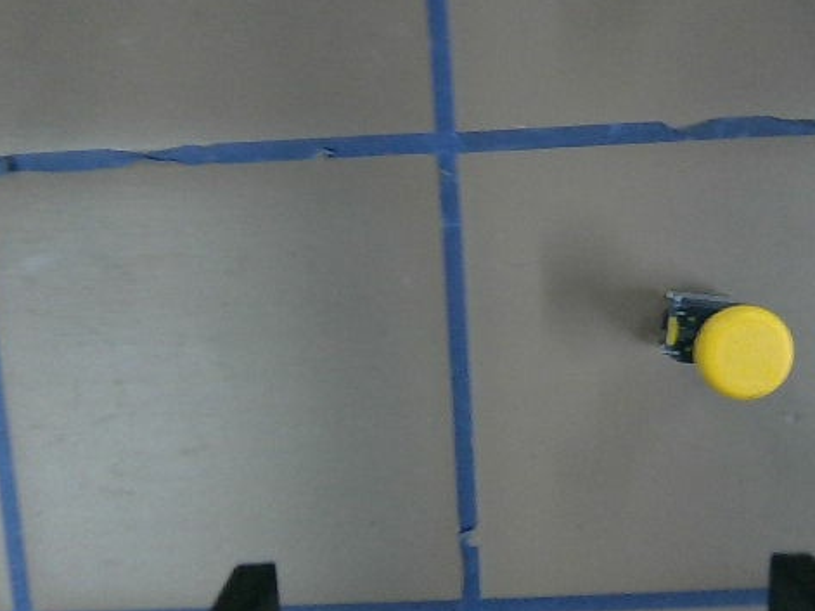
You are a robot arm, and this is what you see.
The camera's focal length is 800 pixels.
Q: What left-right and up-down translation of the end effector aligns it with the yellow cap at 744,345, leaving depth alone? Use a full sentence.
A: To center the yellow cap at 744,345 on the tool axis, the gripper moves 10.0 centimeters to the right and 1.7 centimeters up.
